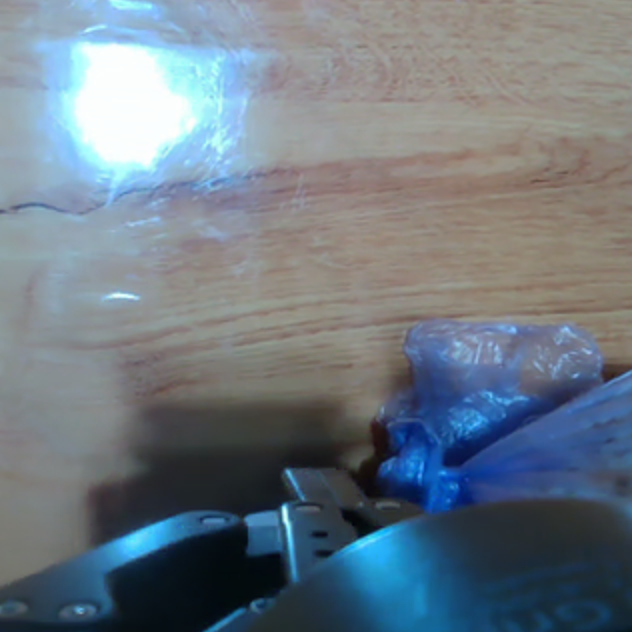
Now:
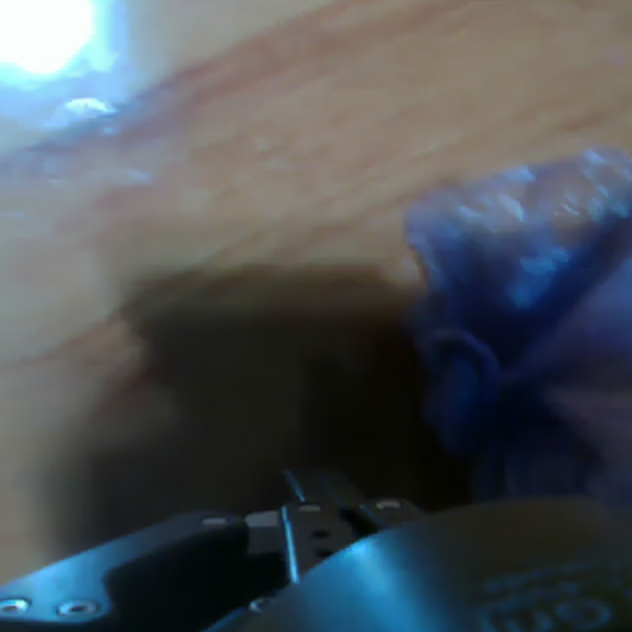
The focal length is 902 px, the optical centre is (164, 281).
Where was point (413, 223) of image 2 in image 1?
[414, 338]
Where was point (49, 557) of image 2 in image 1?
[48, 506]
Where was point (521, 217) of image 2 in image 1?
[498, 358]
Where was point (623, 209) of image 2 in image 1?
[576, 376]
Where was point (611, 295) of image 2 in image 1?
[544, 429]
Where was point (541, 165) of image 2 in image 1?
[526, 326]
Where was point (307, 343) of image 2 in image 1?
[303, 404]
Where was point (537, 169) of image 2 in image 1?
[522, 328]
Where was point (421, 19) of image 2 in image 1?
[464, 187]
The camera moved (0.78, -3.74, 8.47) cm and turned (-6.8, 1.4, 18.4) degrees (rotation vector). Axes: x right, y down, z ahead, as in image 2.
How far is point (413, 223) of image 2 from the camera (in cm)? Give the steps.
In image 1: (414, 338)
Lens distortion: small
Without the rotation = (414, 338) rotated by (6.8, -1.4, -18.4) degrees = (380, 154)
Shift in y = 154 − 223 = -69 px
Pixels from centre = 154 − 281 = -127 px
Depth = (focal length × move down − pixels from centre × move ahead) ÷ shift = (902 × (-3.74) − (-127) × 8.47) ÷ (-69) = (-3373.48 − (-1075.69)) ÷ (-69) = -2297.79 ÷ (-69) = 33.3 cm
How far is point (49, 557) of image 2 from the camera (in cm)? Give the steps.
In image 1: (48, 506)
Lens distortion: small
Without the rotation = (48, 506) rotated by (6.8, -1.4, -18.4) degrees = (88, 425)
Shift in y = 425 − 557 = -132 px
Pixels from centre = 425 − 281 = 144 px
Depth = (focal length × move down − pixels from centre × move ahead) ÷ shift = (902 × (-3.74) − 144 × 8.47) ÷ (-132) = (-3373.48 − 1219.68) ÷ (-132) = -4593.16 ÷ (-132) = 34.8 cm
